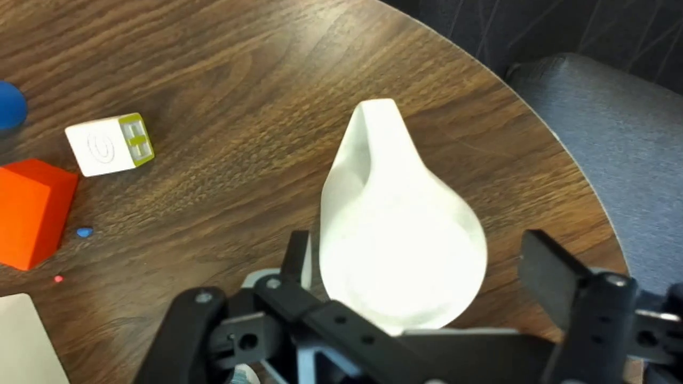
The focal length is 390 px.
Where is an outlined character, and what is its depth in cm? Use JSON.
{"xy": [101, 148], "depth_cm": 23.0}
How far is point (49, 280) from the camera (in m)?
0.287
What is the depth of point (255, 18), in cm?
24.2
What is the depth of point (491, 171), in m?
0.278
